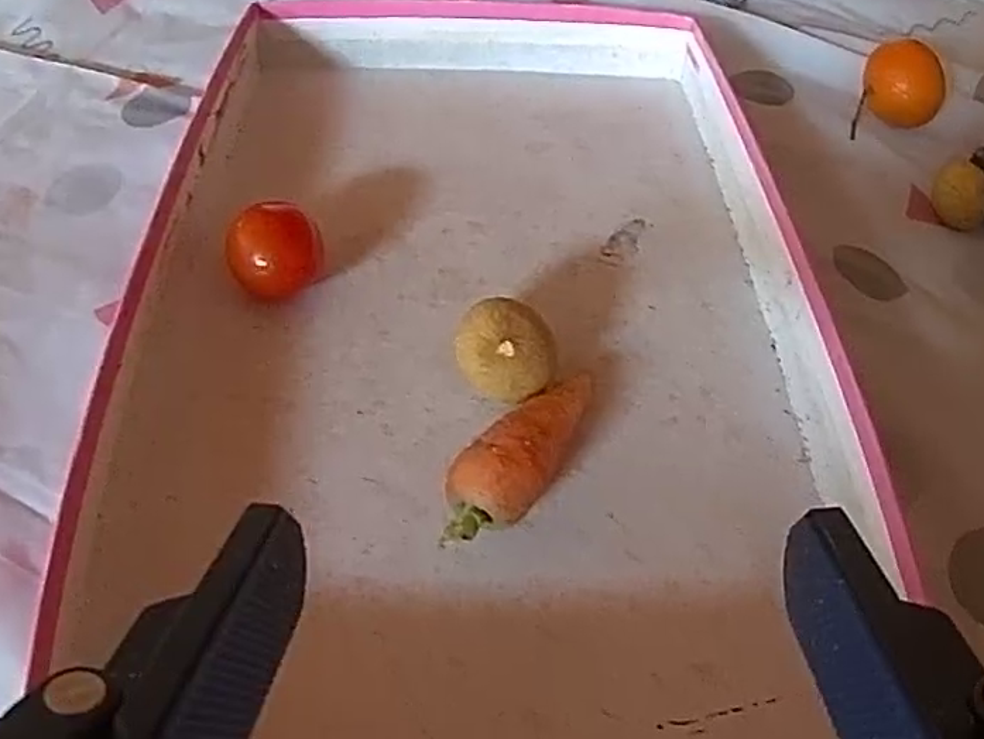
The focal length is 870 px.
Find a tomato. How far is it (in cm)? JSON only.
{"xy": [270, 243], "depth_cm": 23.7}
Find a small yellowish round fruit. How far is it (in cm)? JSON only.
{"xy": [506, 352], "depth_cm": 21.8}
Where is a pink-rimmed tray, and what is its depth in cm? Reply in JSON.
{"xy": [592, 664], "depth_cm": 18.3}
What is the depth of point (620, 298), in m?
0.27
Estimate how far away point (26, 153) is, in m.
0.30
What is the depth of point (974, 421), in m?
0.25
